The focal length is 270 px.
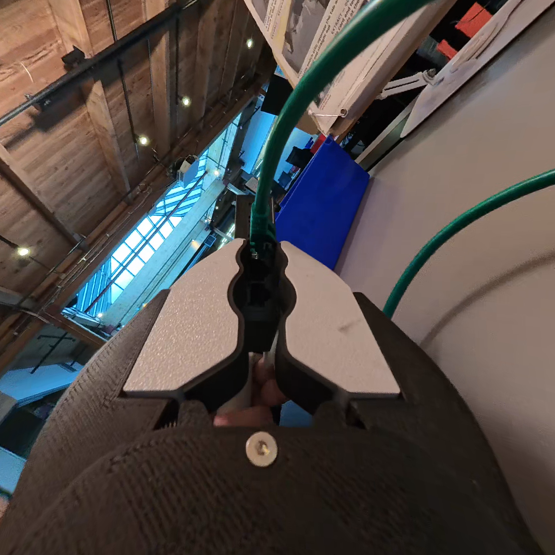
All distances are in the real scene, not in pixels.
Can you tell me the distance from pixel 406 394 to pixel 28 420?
6228mm

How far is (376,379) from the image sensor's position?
6.9cm

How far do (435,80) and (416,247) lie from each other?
1.284 feet

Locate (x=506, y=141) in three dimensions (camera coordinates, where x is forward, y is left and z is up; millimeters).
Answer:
(207, -170, 103)

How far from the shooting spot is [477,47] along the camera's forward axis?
348mm

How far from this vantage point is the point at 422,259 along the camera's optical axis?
0.556ft

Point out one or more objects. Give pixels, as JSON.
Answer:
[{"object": "plugged-in green cord", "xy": [274, 155]}]

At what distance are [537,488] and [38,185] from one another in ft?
15.275

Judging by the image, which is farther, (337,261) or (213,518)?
(337,261)

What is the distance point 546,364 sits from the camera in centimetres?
11.0

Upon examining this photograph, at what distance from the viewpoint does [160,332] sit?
0.078 m

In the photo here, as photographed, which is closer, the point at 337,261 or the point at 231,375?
the point at 231,375

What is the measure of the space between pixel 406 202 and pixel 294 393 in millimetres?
280

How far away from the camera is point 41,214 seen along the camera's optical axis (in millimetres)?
3600

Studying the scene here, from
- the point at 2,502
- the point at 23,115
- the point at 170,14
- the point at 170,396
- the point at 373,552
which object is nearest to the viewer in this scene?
the point at 373,552

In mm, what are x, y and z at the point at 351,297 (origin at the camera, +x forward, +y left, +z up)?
(94, -25, -6)

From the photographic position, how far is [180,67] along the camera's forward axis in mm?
4263

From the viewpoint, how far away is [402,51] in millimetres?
306
